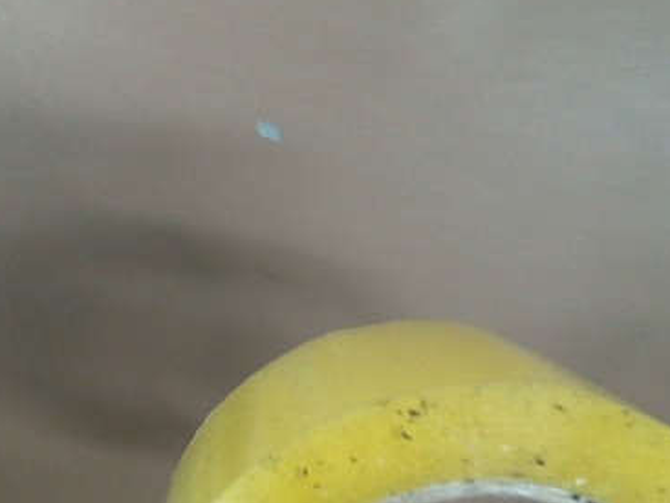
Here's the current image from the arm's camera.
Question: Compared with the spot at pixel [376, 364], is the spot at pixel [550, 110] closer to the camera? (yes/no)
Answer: No.

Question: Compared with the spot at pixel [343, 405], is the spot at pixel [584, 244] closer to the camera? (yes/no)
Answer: No.

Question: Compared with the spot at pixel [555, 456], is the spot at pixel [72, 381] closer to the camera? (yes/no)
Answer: No.

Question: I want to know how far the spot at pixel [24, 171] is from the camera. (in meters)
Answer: 0.331 m.

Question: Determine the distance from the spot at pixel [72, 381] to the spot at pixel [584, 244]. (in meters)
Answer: 0.251 m.

